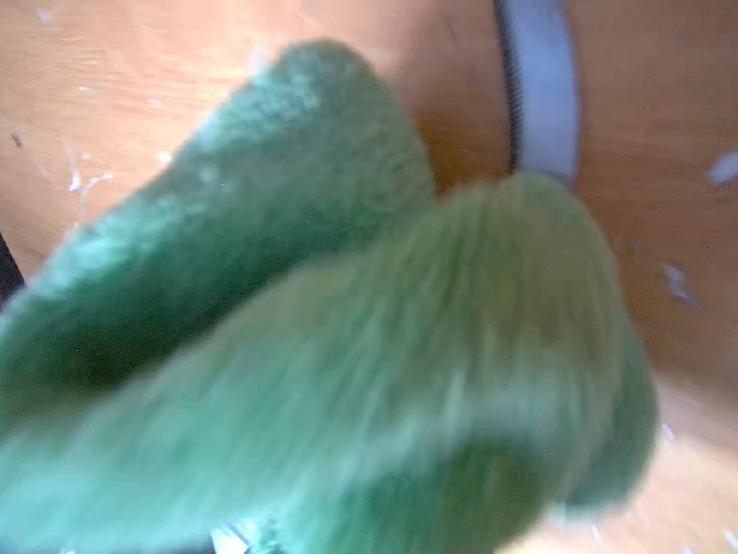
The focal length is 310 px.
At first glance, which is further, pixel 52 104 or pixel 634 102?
pixel 52 104

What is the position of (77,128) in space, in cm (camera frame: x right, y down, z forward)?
(-19.1, -9.2, 22.1)

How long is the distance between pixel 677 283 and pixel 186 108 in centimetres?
19.3

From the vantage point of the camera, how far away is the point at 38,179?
298mm

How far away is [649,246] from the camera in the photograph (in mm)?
69

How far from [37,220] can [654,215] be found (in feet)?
1.60

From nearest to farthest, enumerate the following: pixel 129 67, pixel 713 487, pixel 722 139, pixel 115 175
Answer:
pixel 722 139
pixel 713 487
pixel 129 67
pixel 115 175

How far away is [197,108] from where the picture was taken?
14.6 centimetres

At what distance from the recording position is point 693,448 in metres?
0.08

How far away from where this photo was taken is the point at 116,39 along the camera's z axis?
16.3 centimetres

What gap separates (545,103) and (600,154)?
1.7 cm

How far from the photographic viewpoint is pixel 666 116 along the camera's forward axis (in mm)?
60

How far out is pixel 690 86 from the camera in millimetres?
57

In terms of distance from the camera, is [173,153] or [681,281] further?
[173,153]

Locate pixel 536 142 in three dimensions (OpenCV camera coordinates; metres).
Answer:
(0.043, -0.032, 0.075)

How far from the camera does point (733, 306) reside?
0.210 feet

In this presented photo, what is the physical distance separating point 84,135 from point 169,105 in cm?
11.0

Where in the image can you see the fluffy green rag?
(313,336)
